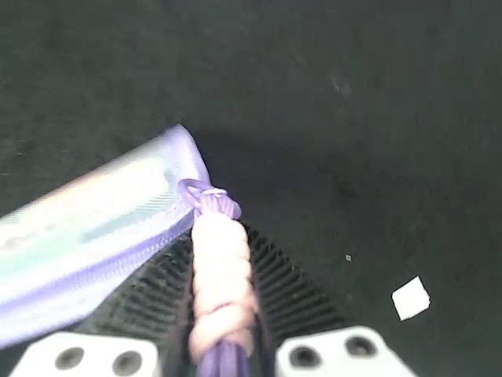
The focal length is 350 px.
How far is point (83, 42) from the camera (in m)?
0.219
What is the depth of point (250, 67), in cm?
22.8
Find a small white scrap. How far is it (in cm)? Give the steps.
Location: (411, 298)
Edges: (394, 307), (425, 290)
Size in the image = √((425 − 394)² + (307 − 290)²) = 35 px
Physical size ≈ 2.6 cm
Distance = focal length × physical size ÷ size in the image = 350 × 2.6 ÷ 35 = 26.0 cm
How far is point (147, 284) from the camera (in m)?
0.100
